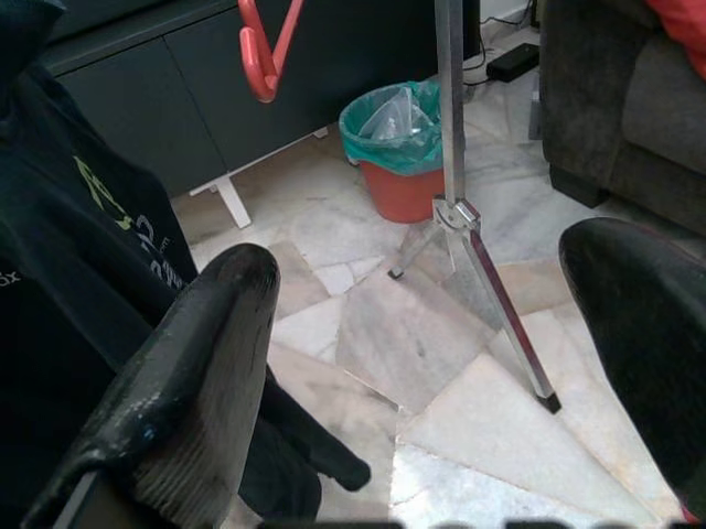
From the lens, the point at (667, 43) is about sixty-nine centimetres away.
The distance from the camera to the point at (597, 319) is nine centimetres.
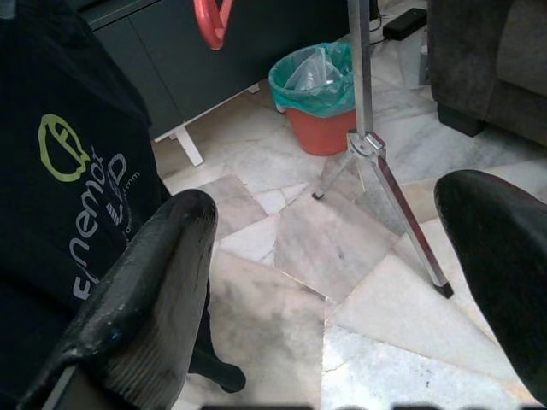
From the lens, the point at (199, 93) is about one hundred one centimetres away.
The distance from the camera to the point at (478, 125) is ninety-six centimetres.
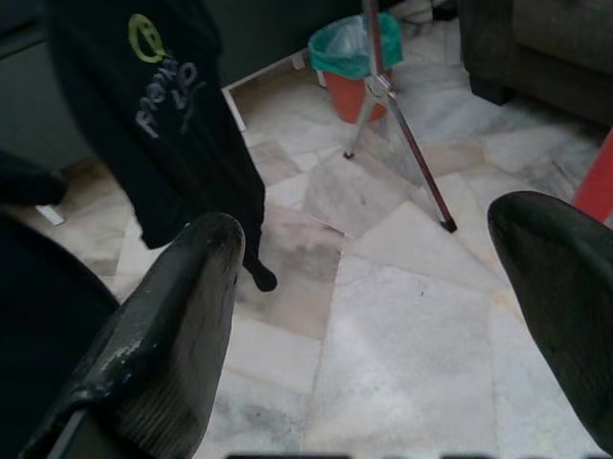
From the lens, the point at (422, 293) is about eighty-three centimetres away.
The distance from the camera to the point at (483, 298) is eighty centimetres.
